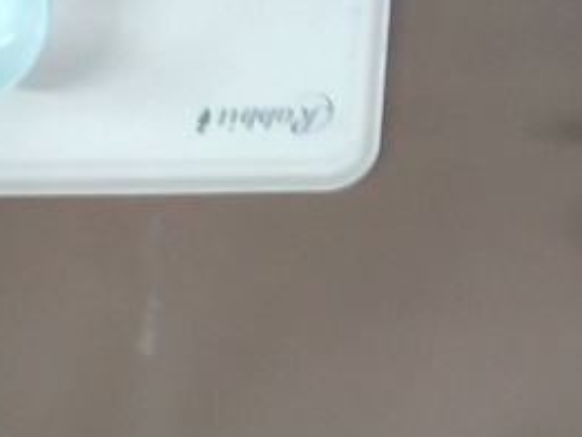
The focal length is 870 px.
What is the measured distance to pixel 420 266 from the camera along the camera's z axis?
2.020ft

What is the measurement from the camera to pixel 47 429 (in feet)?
2.167

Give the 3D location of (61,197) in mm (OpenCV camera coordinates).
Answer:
(-151, -14, 565)

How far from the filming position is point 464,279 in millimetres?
624

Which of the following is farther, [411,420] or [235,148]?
[411,420]

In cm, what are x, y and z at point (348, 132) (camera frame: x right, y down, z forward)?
(3.7, -5.6, 55.7)

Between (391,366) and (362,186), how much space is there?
0.156 metres

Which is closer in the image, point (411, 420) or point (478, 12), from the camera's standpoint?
point (478, 12)

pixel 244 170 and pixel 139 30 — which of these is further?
pixel 244 170

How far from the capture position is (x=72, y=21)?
507 mm

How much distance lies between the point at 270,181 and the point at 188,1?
5.15 inches

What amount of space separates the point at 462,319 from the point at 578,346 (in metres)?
0.098

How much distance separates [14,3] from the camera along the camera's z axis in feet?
1.578

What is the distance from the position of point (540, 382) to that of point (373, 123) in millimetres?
265

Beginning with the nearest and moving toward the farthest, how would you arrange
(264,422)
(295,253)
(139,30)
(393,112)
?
1. (139,30)
2. (393,112)
3. (295,253)
4. (264,422)

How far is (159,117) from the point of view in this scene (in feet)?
1.776

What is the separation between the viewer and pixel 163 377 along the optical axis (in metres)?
0.645

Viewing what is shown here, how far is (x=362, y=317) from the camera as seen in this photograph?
632 millimetres

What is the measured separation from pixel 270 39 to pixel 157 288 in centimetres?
19.6

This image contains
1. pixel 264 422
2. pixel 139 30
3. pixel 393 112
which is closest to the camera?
pixel 139 30

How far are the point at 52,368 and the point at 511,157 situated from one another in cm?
35.9

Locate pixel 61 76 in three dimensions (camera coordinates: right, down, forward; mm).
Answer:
(-140, -87, 523)

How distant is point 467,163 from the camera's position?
22.76 inches
